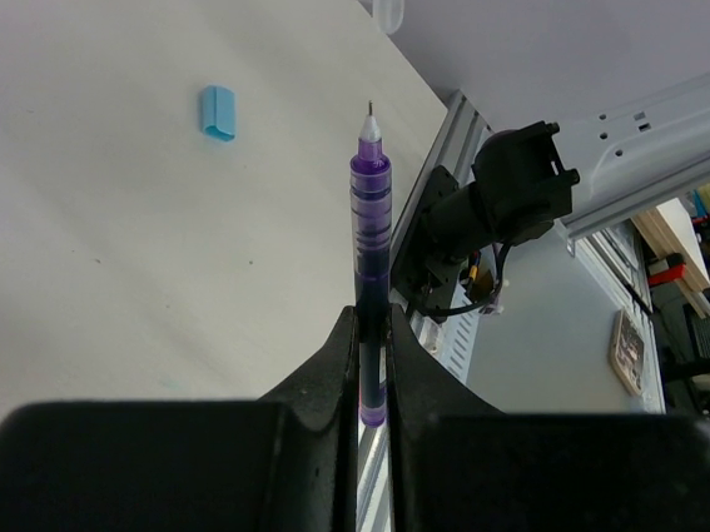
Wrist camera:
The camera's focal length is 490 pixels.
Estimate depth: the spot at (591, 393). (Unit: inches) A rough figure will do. 24 in.
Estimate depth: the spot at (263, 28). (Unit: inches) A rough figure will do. 18 in.
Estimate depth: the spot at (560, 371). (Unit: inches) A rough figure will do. 23 in.
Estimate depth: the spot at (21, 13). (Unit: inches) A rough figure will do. 12 in.
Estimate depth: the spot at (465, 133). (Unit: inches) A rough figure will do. 26 in.
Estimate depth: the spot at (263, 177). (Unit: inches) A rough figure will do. 15 in.
